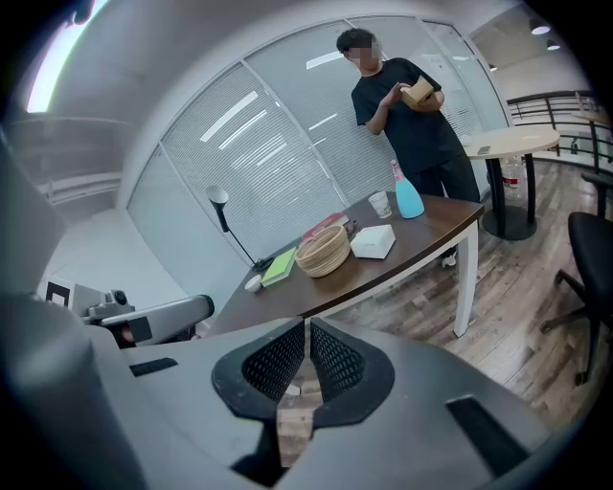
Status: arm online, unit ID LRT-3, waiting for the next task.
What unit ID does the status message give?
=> The unit ID is LRT-3.
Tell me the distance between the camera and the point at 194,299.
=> 10.8 cm
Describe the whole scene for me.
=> A robot gripper points towards a brown table holding a woven basket, a white box, a blue bottle, a paper cup, a lamp and some other items. A person in dark clothes stands behind the table holding a tan object, in front of a glass wall with blinds. To the right there is a light round-topped table and a black chair on a wood-look floor.
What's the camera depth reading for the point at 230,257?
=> 125.0 cm
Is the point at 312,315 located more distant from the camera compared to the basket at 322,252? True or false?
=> false
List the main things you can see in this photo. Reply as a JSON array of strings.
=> ["person in dark clothes", "brown table with white legs", "woven basket", "white box", "blue bottle", "paper cup", "desk lamp", "green book", "round-topped table", "black chair", "glass wall with blinds", "robot gripper"]
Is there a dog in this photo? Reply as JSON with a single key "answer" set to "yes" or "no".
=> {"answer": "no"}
